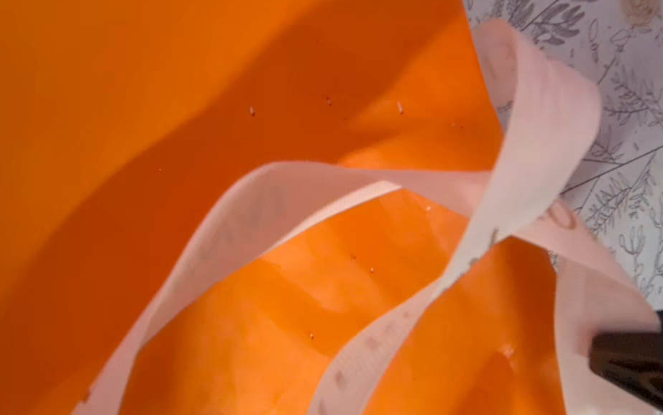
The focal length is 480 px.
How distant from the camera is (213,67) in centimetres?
11.2

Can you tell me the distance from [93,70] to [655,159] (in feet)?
0.799

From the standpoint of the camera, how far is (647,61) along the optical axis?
228 millimetres

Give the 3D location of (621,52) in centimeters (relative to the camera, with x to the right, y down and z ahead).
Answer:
(12.7, -6.3, 21.9)

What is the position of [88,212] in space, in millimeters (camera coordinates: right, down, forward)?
(-52, 1, 101)

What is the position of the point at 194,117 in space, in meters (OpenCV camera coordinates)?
(-0.032, -0.019, 0.111)

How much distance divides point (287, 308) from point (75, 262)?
0.054 metres

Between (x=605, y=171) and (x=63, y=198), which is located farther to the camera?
(x=605, y=171)

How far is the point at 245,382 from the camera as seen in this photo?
12.4cm

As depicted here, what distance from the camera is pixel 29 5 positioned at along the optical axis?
9.3cm

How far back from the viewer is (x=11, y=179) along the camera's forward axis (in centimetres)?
9.4

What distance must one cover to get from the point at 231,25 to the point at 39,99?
0.144ft

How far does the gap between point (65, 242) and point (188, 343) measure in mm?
36

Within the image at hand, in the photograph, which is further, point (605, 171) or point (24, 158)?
point (605, 171)

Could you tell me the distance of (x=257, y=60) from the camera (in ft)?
0.386

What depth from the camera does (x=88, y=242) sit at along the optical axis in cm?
10.2

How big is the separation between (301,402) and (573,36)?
0.577ft

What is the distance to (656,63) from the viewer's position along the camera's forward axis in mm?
231

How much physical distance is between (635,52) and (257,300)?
203 mm

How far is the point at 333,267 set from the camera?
0.136 metres
